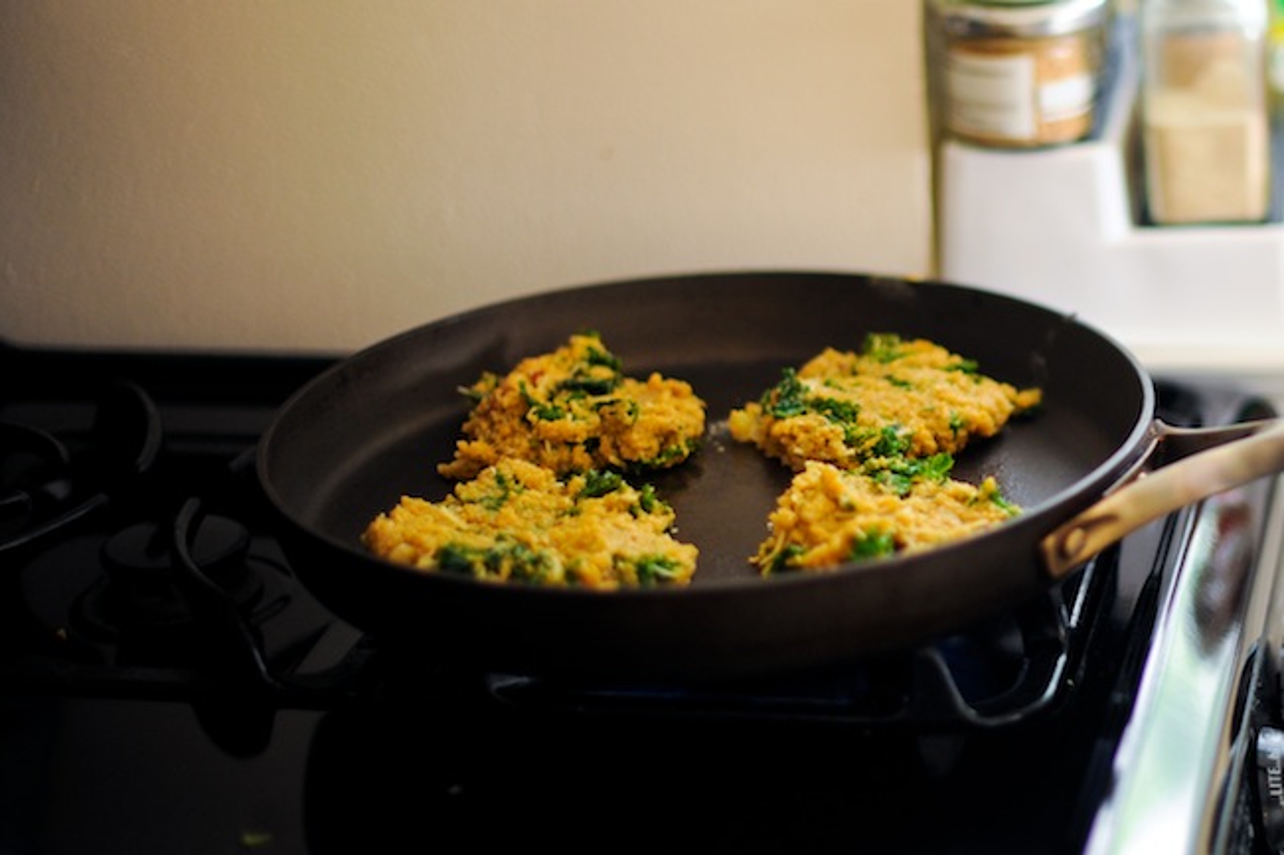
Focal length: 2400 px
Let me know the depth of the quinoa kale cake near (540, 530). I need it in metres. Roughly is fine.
0.79 m

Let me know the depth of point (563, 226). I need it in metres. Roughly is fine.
0.97 m

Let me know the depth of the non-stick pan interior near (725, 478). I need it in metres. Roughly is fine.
0.85 m

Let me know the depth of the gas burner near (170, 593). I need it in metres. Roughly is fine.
0.82 m

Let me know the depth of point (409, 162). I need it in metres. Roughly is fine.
0.97 m

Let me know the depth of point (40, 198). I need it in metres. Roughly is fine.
1.00 m

